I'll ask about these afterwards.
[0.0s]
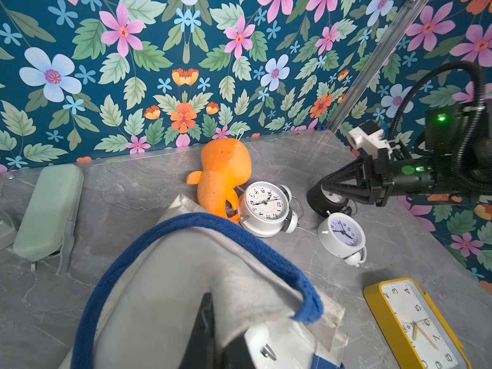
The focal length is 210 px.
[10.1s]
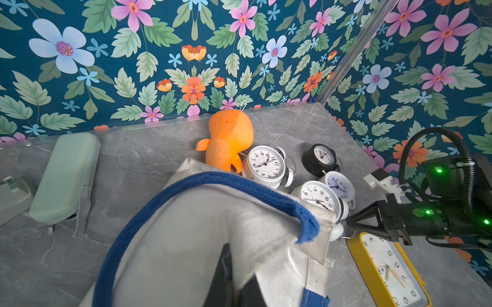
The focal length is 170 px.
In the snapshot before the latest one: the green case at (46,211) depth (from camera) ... 13 inches
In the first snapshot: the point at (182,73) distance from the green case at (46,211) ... 14 inches
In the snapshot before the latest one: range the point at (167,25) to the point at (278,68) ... 11 inches
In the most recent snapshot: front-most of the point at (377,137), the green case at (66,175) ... the green case at (66,175)
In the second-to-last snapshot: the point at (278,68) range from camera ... 22 inches
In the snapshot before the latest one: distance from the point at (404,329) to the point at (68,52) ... 29 inches
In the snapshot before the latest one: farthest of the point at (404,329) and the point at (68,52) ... the point at (404,329)
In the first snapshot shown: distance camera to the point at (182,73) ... 17 inches
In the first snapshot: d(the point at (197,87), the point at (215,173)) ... 8 inches
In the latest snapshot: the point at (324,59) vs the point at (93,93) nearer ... the point at (93,93)
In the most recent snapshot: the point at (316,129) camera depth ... 26 inches
